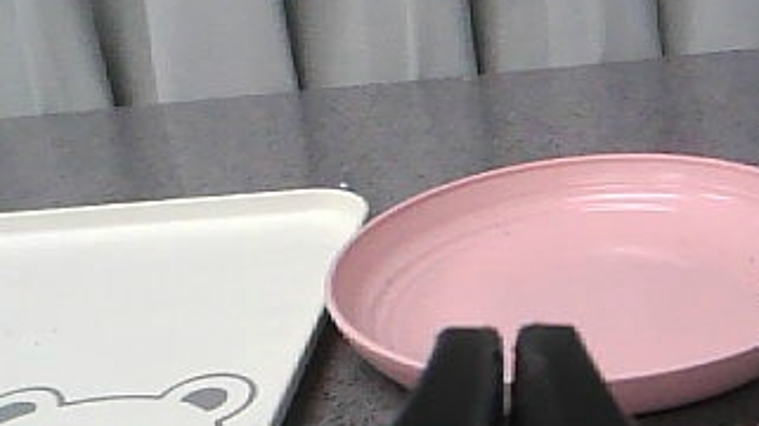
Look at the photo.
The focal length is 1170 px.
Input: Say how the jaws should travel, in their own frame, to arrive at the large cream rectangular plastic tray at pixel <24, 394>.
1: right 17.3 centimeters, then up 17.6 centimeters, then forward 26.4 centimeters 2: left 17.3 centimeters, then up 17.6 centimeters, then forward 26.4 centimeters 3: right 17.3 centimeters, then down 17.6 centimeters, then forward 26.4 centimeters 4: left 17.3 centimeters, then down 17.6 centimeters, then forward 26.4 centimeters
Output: 4
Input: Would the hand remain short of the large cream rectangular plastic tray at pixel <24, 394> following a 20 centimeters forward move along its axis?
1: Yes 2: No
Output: 1
